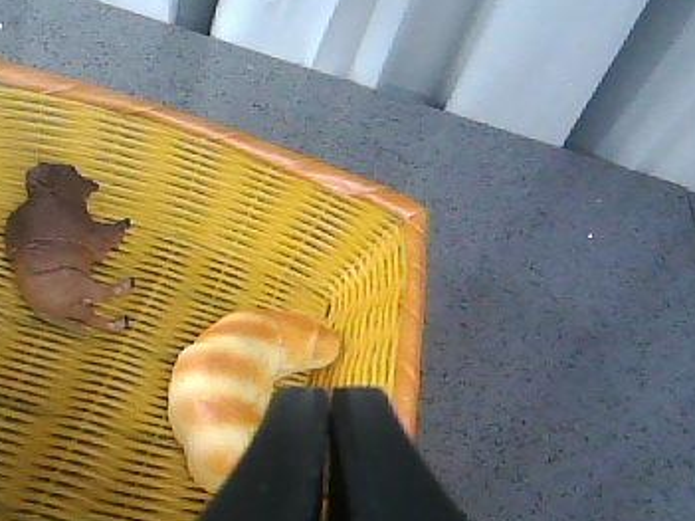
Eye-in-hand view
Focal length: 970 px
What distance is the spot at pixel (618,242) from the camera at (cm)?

69.4 centimetres

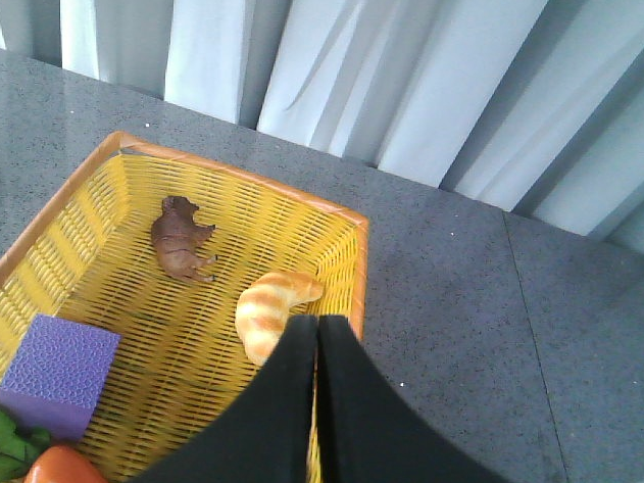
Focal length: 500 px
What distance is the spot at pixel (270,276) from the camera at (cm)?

49.1 centimetres

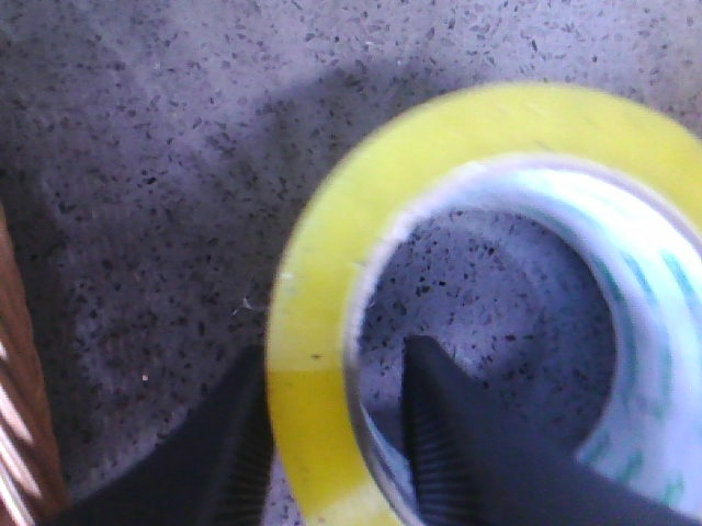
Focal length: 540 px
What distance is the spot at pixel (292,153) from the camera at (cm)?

16.3 centimetres

